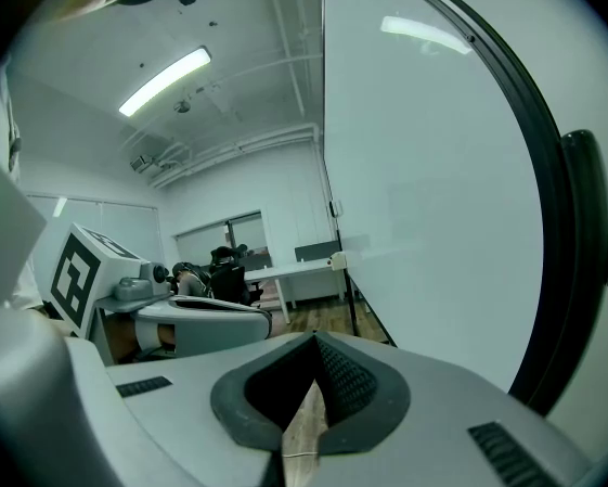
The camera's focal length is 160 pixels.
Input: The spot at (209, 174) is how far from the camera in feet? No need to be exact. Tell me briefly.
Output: It's about 9 ft away.
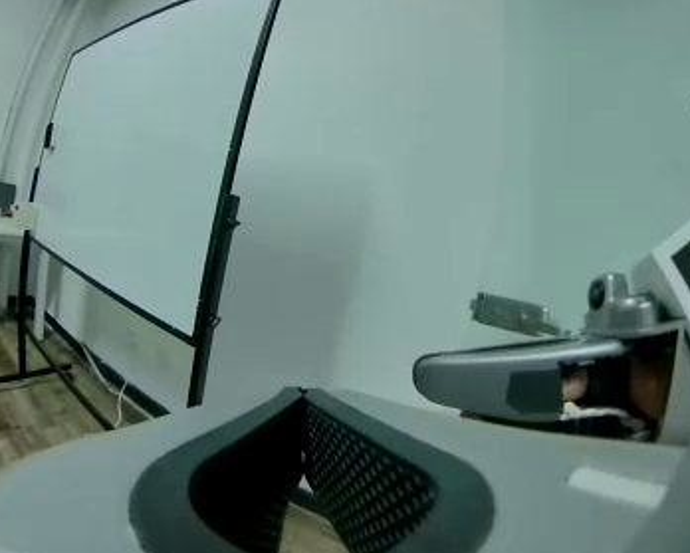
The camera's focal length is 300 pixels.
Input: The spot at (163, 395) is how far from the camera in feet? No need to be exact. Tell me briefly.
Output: It's about 4 ft away.
